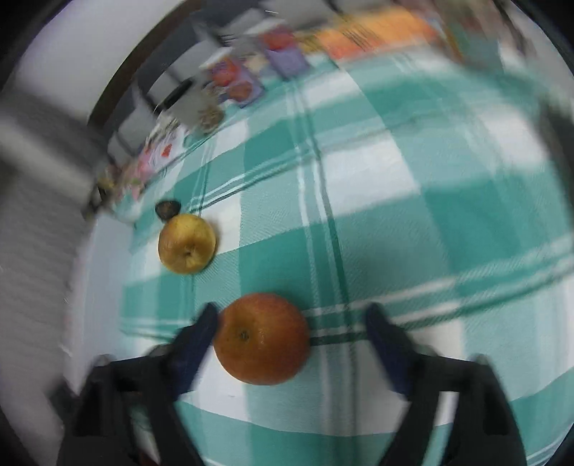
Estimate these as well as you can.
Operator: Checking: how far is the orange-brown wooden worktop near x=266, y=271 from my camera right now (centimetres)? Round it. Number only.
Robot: Orange-brown wooden worktop not visible.
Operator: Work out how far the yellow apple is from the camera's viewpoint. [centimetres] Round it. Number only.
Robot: 20
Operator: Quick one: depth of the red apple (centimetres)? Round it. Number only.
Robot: 13
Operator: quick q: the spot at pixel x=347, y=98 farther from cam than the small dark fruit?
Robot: Nope.
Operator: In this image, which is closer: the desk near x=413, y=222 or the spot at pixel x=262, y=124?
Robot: desk near x=413, y=222
